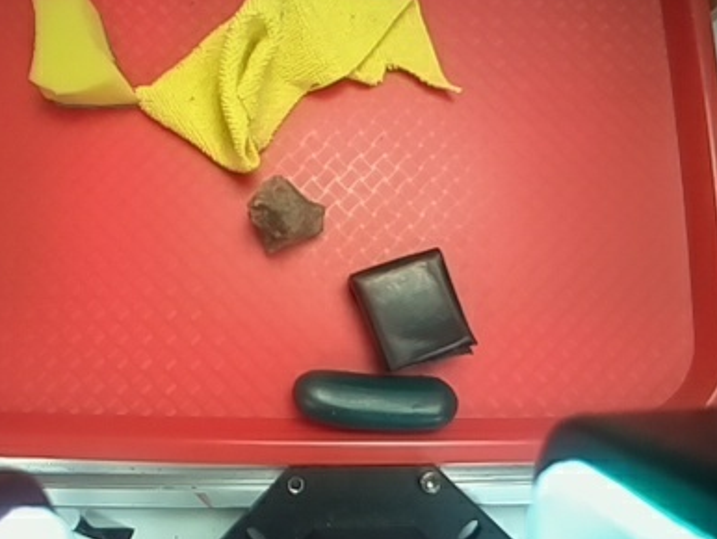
**Question:** How far does the cloth located at column 283, row 56 lie from the point of view of this shot?
**Answer:** 332 millimetres

**Question:** Between the green sponge located at column 71, row 52 and the cloth located at column 283, row 56, what's the distance?
**Answer:** 116 millimetres

**Question:** i need the depth for the green sponge located at column 71, row 52
**Answer:** 318 millimetres

